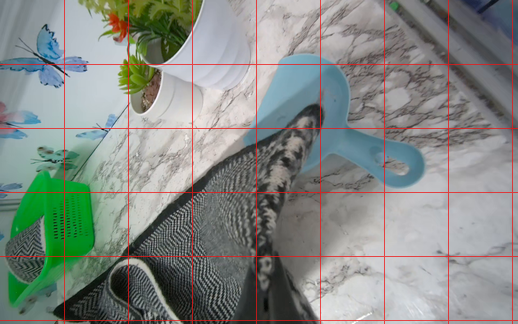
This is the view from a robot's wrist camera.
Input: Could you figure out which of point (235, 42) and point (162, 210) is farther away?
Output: Point (162, 210)
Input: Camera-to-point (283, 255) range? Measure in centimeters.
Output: 23.9cm
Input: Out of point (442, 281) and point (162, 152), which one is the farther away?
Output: Point (162, 152)
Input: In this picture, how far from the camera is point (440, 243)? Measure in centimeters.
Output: 16.8cm
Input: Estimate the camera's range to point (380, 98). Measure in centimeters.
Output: 20.1cm
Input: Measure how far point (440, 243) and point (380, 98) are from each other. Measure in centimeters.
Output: 14.4cm
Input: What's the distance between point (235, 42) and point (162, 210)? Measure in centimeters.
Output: 32.3cm
